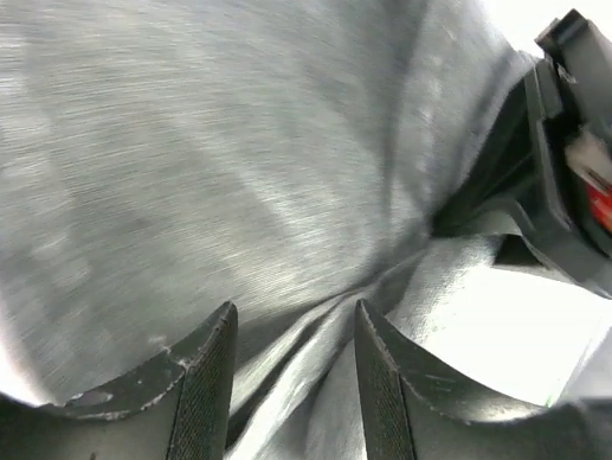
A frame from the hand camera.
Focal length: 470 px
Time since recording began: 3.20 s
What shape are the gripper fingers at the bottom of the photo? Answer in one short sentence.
They are narrow and taper towards their tips.
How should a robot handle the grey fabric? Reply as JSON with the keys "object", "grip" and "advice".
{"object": "grey fabric", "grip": "pinch a fold or edge", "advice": "Move slowly so the cloth does not slip or bunch up."}
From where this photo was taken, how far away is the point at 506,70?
254 mm
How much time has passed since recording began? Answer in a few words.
3.20 s
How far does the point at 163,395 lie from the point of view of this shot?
76 mm
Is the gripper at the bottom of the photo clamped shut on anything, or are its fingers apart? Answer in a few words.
Fingers apart, with grey fabric between them
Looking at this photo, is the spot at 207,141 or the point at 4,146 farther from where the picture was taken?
The spot at 207,141
